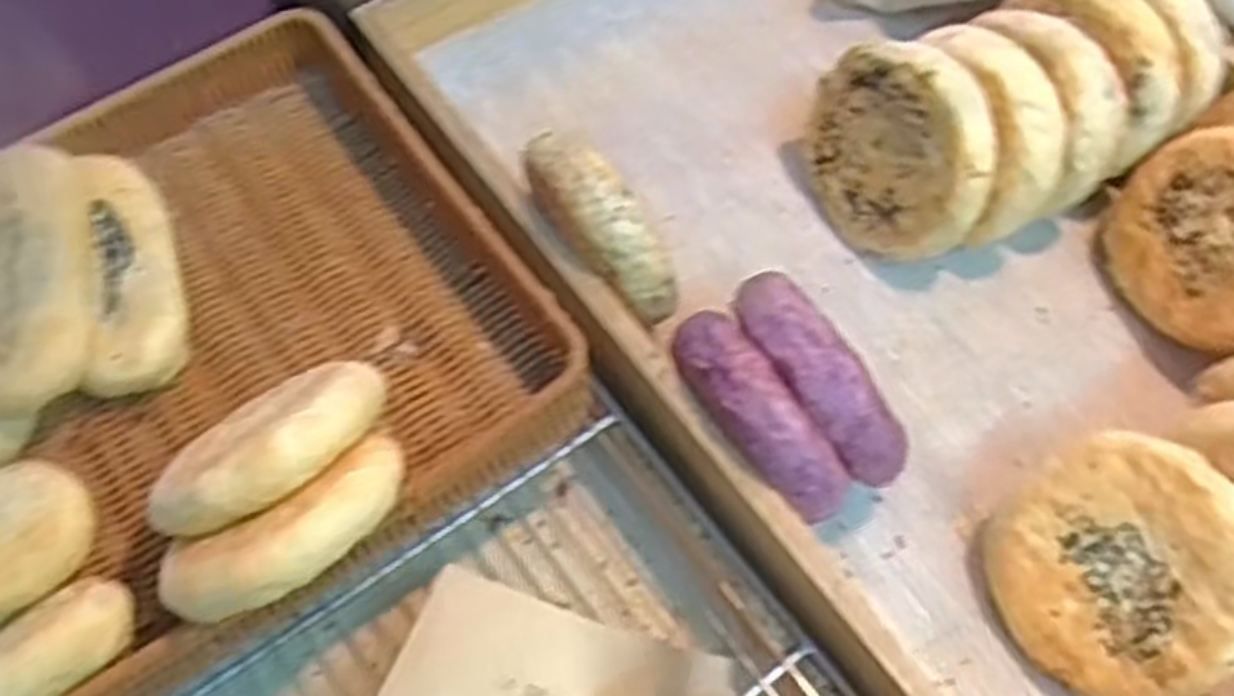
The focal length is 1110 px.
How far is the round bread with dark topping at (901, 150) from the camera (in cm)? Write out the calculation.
Edge pixels: (901, 41), (901, 260)
Physical size ≈ 12.4 cm
Apparent size = 260 − 41 = 219 px
Distance = focal length × physical size ÷ apparent size = 1110 × 12.4 ÷ 219 = 62.8 cm
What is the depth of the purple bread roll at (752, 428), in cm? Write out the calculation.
Edge pixels: (684, 320), (837, 509)
Physical size ≈ 11.3 cm
Apparent size = √((837 − 684)² + (509 − 320)²) = 243 px
Distance = focal length × physical size ÷ apparent size = 1110 × 11.3 ÷ 243 = 51.6 cm
